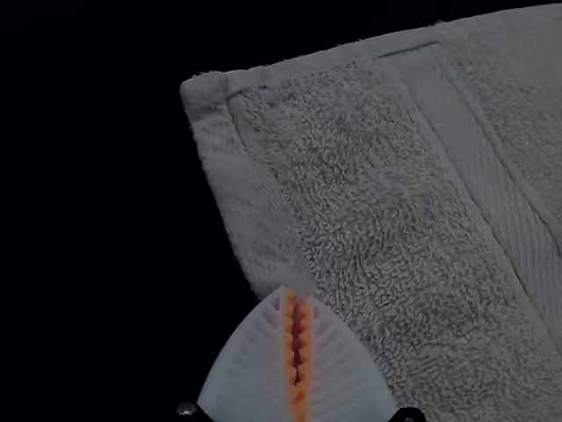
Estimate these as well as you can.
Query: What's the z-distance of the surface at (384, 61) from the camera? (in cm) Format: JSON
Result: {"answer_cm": 15.6}
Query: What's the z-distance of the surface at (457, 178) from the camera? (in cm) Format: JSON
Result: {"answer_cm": 14.0}
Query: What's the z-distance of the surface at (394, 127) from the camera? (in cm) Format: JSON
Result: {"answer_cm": 14.3}
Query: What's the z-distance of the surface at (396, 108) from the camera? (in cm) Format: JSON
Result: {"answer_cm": 14.7}
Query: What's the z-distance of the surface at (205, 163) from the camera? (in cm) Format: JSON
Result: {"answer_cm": 13.4}
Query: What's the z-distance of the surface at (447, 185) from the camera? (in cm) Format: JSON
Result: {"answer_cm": 13.7}
